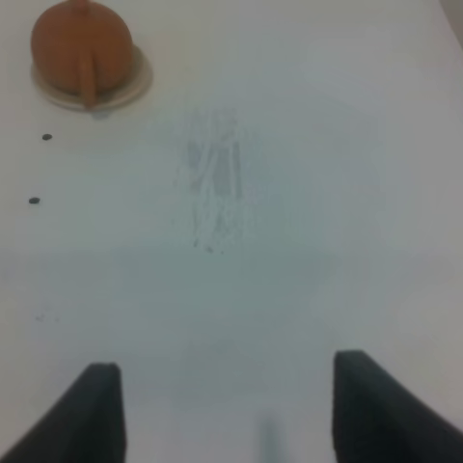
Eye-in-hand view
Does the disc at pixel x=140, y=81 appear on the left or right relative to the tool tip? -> left
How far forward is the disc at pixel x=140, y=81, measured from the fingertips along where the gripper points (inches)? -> 17.5
